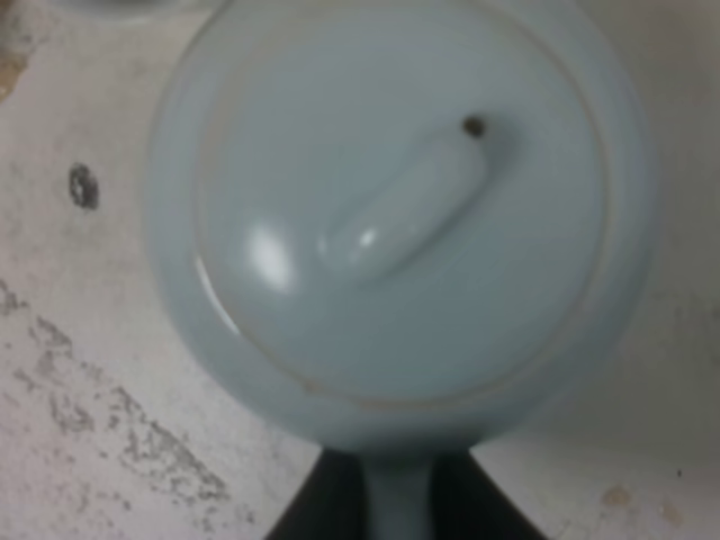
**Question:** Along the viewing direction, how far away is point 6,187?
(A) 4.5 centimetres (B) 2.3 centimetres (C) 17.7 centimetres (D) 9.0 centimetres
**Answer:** C

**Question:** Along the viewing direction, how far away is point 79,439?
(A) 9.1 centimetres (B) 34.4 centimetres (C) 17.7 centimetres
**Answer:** C

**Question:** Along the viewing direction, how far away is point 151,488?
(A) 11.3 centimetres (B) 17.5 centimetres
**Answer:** B

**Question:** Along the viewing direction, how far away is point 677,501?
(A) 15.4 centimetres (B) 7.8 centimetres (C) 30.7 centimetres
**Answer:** A

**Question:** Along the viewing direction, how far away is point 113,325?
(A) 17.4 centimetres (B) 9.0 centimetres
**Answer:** A

